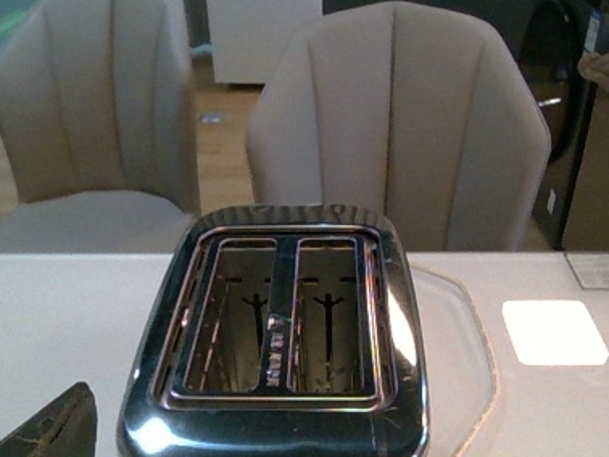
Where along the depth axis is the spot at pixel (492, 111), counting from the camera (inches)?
41.6 in
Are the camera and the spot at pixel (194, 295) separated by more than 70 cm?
no
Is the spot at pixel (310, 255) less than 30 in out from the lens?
yes
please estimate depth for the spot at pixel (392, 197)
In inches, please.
45.8 in
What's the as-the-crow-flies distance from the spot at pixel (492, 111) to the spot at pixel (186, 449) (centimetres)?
90.1 cm
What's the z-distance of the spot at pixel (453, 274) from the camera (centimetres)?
73.0 cm
